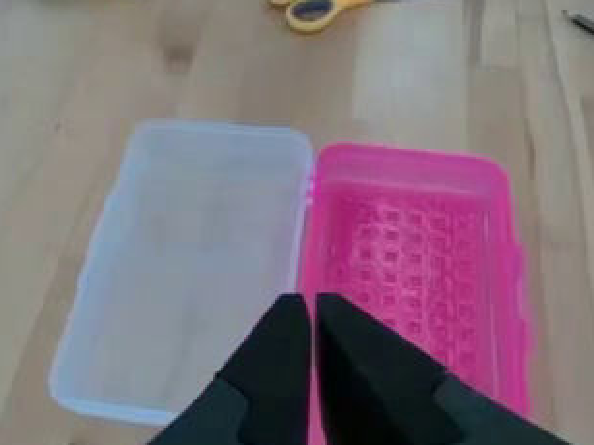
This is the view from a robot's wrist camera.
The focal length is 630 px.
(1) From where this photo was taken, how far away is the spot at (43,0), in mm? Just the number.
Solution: 586
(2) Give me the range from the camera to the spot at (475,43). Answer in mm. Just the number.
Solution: 573
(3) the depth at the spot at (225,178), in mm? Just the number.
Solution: 466
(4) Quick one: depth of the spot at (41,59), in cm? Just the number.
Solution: 53.9
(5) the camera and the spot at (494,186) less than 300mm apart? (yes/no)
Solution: No.
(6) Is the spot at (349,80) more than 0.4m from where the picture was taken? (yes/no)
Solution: Yes.
